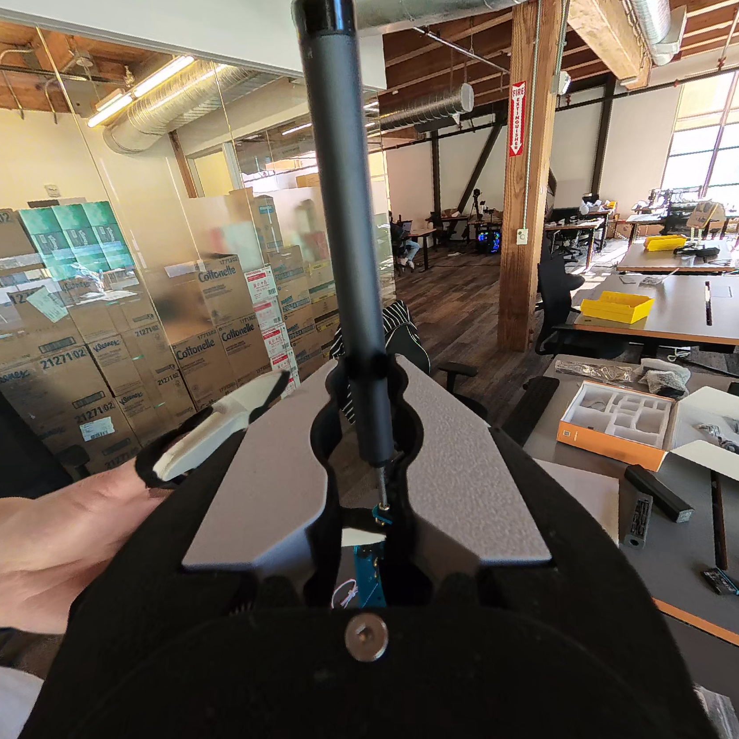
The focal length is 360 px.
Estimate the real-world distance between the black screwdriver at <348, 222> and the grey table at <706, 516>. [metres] 1.265
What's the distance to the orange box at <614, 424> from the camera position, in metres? 1.168
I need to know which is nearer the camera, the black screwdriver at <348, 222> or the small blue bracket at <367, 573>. black screwdriver
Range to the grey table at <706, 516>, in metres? 0.902
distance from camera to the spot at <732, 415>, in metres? 1.144
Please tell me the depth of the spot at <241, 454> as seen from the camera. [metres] 0.086
